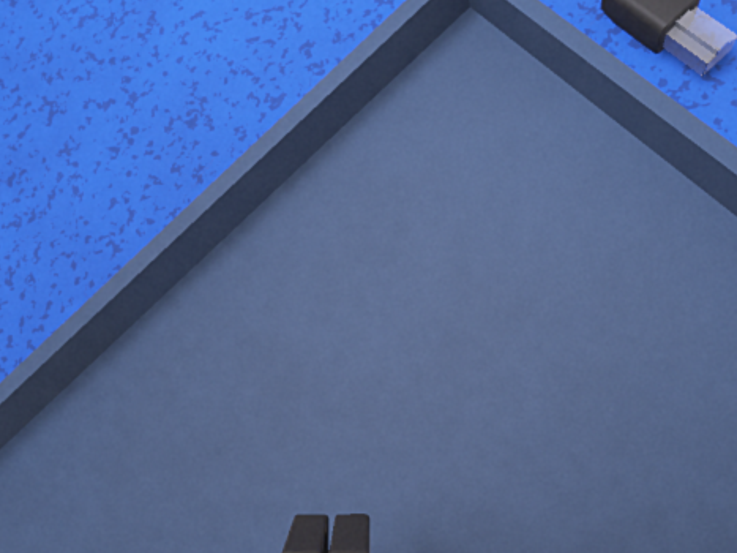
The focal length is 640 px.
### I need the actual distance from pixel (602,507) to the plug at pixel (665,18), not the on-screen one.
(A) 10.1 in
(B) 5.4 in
B

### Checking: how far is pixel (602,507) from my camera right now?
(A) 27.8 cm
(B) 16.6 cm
B

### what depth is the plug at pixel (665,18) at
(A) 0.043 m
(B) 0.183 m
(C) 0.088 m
B

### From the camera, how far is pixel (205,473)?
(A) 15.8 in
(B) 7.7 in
B

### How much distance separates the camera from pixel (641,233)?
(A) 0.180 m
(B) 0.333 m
A

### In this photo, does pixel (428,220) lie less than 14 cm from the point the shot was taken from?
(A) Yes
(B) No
B

